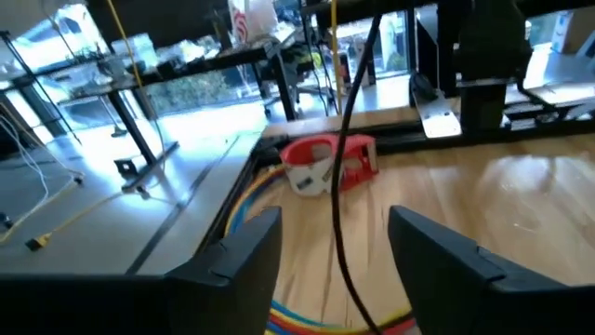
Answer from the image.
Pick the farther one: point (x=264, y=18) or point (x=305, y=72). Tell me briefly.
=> Point (x=305, y=72) is the farther one.
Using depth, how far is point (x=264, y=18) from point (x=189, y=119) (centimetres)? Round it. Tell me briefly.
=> Somewhere around 212 centimeters.
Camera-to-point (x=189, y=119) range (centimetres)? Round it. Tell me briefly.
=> Maybe 362 centimeters.
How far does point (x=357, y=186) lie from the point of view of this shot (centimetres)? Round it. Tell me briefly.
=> Point (x=357, y=186) sits about 43 centimeters away.
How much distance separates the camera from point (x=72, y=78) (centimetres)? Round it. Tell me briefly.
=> Estimated at 206 centimeters.
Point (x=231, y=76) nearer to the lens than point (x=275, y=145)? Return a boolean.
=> false
